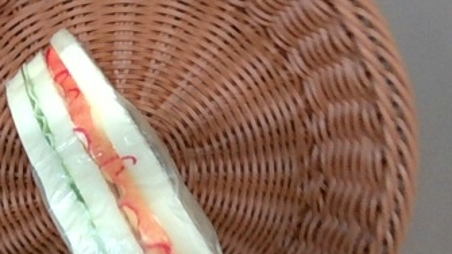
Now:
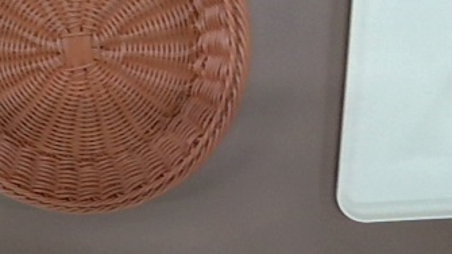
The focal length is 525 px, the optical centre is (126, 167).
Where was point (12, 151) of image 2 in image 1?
out of view
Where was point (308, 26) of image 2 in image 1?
out of view
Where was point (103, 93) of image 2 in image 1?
hidden
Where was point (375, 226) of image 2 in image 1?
out of view
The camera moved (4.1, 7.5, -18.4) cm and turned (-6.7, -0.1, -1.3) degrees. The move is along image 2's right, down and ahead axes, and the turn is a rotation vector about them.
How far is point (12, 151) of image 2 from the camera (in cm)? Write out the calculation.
Same point in image 1: out of view, so can't triangulate
Estimated depth ≈ 50.9 cm
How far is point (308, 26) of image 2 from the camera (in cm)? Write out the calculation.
Same point in image 1: out of view, so can't triangulate
Estimated depth ≈ 48.7 cm
